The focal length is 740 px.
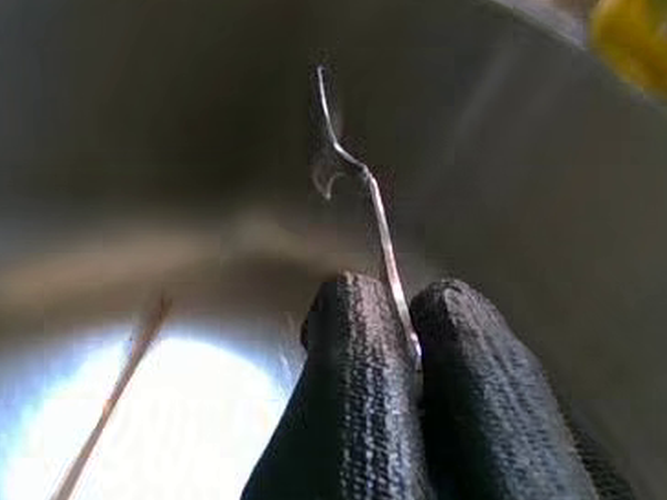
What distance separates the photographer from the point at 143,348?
41.3cm

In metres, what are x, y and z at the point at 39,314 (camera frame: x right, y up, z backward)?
(-0.155, -0.034, -0.397)

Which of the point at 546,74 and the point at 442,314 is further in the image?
the point at 546,74

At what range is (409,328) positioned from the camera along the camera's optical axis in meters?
0.09

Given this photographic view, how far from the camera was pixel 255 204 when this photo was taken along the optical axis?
481 mm

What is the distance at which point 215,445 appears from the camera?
1.294 feet

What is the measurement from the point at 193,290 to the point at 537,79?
0.780ft

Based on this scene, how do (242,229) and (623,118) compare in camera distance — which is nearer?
(623,118)

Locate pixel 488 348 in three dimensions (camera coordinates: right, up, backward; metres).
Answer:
(0.016, -0.010, -0.078)

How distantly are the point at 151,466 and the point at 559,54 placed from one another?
0.31 m

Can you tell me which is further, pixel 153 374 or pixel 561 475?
pixel 153 374

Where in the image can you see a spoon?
(387, 246)

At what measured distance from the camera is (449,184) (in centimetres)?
47.6

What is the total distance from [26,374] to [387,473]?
353 millimetres

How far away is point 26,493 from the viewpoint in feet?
1.11

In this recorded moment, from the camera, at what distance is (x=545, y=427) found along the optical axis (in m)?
0.07

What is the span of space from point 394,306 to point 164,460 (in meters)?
0.31

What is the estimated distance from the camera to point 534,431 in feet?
0.22
